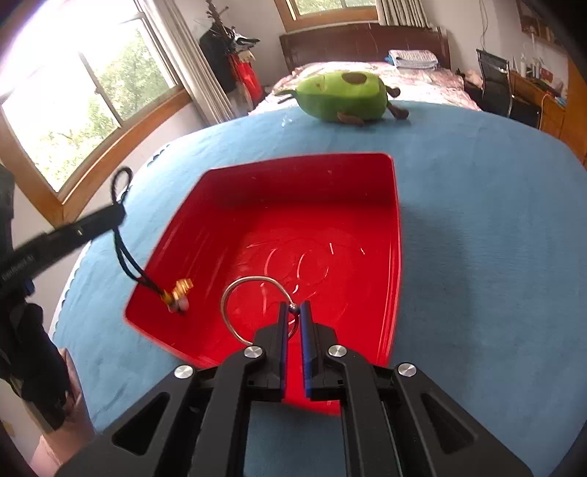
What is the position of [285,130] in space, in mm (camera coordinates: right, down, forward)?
(-16, -257, 434)

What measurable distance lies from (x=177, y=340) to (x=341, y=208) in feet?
0.84

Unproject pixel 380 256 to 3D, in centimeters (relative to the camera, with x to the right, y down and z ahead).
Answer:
(8.9, 0.5, 21.9)

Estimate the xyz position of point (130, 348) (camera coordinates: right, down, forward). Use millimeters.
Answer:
(-231, 139, 237)

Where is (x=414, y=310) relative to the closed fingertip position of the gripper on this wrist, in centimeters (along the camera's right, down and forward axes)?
(10.8, 1.7, 4.8)

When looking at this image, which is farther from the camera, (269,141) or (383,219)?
(269,141)

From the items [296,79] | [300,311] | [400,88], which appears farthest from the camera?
[296,79]

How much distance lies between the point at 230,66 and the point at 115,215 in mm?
2362

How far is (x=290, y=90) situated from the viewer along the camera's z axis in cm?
37.5

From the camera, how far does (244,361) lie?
0.07 m

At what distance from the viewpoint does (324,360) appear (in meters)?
0.08

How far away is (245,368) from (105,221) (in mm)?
140

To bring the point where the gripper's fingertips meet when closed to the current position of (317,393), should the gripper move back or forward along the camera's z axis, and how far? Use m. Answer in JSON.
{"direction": "back", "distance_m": 0.065}

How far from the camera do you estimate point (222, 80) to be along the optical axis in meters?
1.60

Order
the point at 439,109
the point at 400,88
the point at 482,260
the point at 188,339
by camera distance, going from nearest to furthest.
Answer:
the point at 482,260
the point at 188,339
the point at 439,109
the point at 400,88

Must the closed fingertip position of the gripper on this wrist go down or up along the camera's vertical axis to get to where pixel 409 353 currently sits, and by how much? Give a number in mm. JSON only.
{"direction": "down", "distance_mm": 50}

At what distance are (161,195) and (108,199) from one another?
105.4cm

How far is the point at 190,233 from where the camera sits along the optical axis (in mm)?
283

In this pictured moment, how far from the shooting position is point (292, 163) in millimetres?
251

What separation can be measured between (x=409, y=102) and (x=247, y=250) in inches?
18.99

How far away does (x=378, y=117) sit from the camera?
1.147ft

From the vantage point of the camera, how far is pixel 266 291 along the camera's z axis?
235 mm

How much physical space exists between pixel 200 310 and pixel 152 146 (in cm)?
161.0

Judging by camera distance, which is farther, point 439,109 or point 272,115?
point 272,115

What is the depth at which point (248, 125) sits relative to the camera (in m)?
0.53

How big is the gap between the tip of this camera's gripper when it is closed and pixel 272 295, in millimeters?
104

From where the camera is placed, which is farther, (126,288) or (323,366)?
(126,288)
